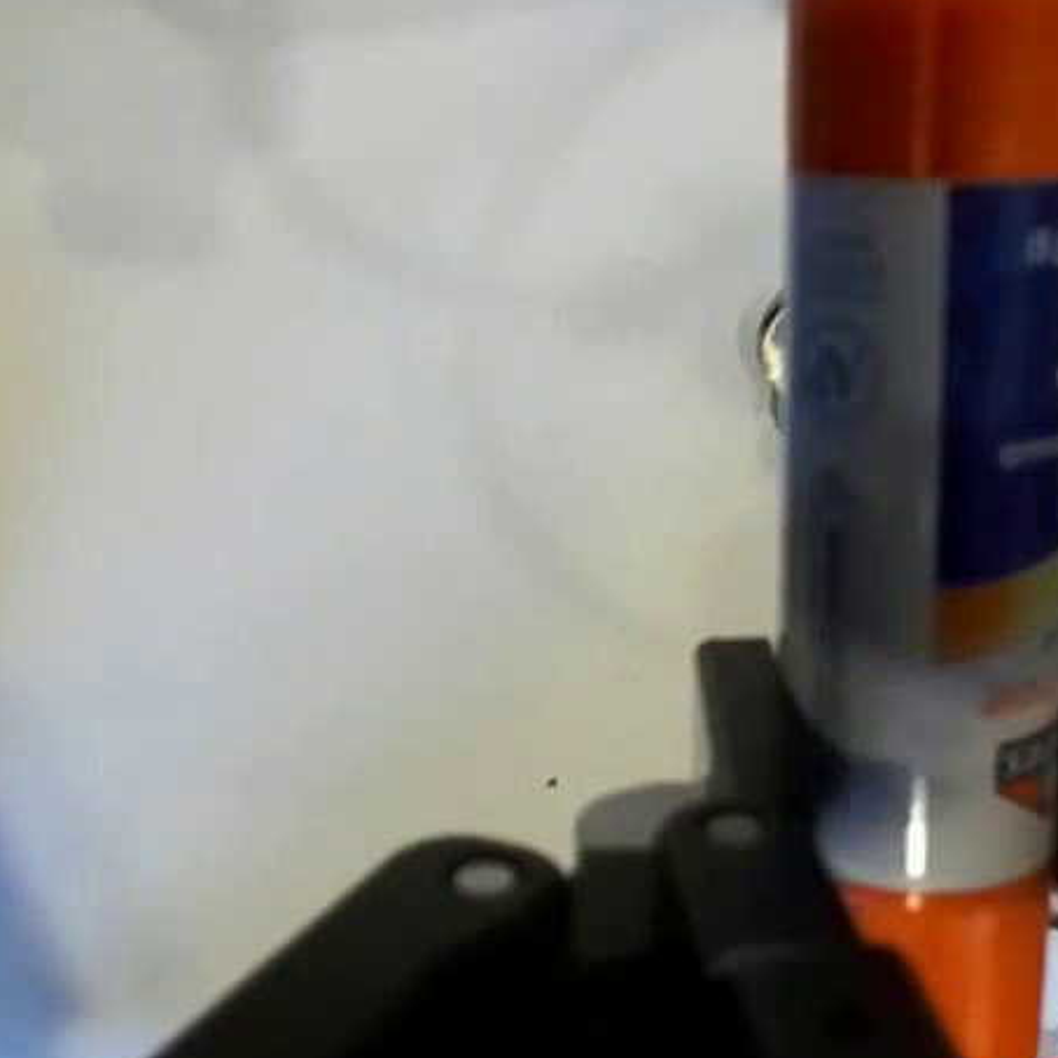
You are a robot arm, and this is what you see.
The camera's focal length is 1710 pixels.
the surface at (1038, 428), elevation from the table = 18 cm.
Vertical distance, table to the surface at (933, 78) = 17 cm.
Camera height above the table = 28 cm.
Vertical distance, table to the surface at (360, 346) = 0 cm.
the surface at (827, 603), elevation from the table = 18 cm.
